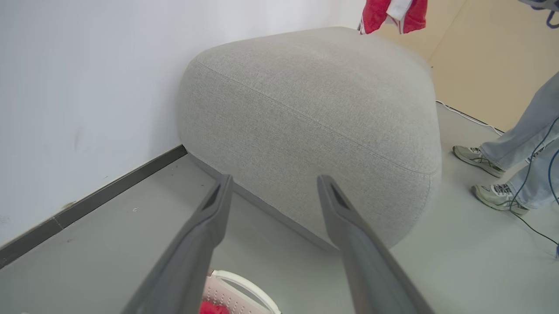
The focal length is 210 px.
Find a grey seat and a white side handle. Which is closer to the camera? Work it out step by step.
Grey seat: at (307, 105), depth ≈ 35.9 cm
White side handle: at (222, 275), depth ≈ 29.7 cm
Depths: 29.7 < 35.9
Closer to the camera: white side handle
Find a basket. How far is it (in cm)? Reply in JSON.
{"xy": [222, 293], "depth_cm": 30.5}
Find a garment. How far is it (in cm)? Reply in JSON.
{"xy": [509, 149], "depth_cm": 92.7}
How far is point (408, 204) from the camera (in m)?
0.328
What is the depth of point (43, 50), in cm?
27.6
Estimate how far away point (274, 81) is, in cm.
38.3
